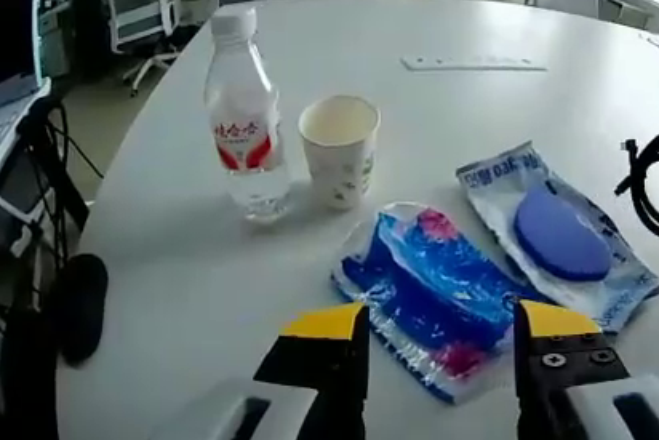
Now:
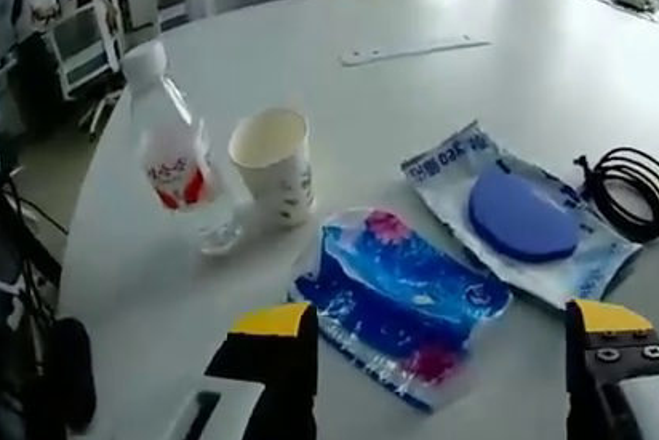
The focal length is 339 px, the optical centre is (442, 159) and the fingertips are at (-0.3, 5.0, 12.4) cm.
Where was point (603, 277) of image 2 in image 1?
[630, 303]
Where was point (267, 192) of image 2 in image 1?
[329, 172]
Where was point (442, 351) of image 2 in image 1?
[472, 349]
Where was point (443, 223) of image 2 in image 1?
[490, 230]
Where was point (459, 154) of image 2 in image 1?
[512, 169]
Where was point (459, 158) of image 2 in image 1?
[512, 172]
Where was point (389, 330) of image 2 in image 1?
[426, 321]
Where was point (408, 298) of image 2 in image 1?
[450, 293]
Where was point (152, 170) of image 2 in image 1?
[221, 127]
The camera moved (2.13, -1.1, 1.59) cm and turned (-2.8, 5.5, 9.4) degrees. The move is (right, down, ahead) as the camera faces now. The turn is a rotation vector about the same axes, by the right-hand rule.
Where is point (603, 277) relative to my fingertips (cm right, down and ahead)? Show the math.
Same point in image 1: (630, 303)
Lens distortion: too large to triangulate
Depth by eye ≈ 22.5 cm
Right of the camera ≈ 12.3 cm
Down from the camera ≈ 9.0 cm
From the fingertips = (right, down, depth) - fingertips = (12.3, 9.0, 22.5) - (-0.3, 5.0, 12.4) = (12.6, 4.0, 10.1) cm
If I closed now, would that point be between the fingertips? no
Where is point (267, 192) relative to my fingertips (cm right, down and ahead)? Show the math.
Same point in image 1: (329, 172)
Lens distortion: too large to triangulate
Depth by eye ≈ 22.9 cm
Right of the camera ≈ -13.1 cm
Down from the camera ≈ 2.5 cm
From the fingertips = (right, down, depth) - fingertips = (-13.1, 2.5, 22.9) - (-0.3, 5.0, 12.4) = (-12.8, -2.5, 10.5) cm
If I closed now, would that point be between the fingertips? no
